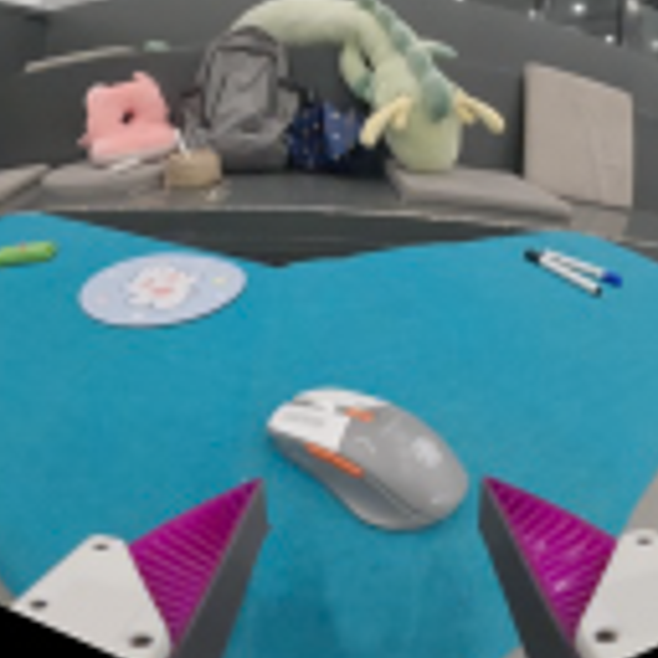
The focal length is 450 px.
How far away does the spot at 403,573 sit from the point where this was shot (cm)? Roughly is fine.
approximately 21 cm
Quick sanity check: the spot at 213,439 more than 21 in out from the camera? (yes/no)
no
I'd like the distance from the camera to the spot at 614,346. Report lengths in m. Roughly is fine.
approximately 0.43 m
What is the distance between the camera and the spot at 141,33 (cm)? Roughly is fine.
approximately 153 cm
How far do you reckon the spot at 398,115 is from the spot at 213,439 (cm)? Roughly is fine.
approximately 97 cm
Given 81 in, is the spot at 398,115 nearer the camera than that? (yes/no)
yes
